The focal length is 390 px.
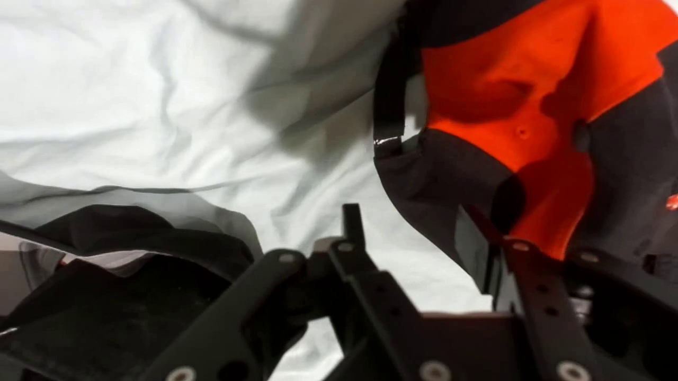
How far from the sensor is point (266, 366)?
104mm

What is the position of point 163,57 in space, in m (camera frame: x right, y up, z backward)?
(-0.114, 0.086, -0.250)

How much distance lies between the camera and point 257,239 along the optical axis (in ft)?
0.999

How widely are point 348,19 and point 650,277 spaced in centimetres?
20.5

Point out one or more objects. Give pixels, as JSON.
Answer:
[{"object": "black-and-red fabric cap", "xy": [534, 114]}]

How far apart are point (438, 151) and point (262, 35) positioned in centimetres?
13.2

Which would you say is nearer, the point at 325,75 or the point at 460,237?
the point at 460,237

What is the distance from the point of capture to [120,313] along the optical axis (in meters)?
0.231

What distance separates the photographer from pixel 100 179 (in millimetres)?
274

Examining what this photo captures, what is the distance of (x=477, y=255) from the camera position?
153 mm

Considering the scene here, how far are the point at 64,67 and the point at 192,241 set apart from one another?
0.139 m

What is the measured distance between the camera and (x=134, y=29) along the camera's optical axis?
24.4 centimetres

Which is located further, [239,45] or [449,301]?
[449,301]

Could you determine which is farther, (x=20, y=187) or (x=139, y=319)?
(x=20, y=187)

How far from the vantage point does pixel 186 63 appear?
25.2 centimetres

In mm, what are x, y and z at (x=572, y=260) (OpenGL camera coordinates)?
(72, -22, -122)

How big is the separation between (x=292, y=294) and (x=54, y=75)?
0.806ft

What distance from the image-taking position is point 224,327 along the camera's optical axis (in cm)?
8.9
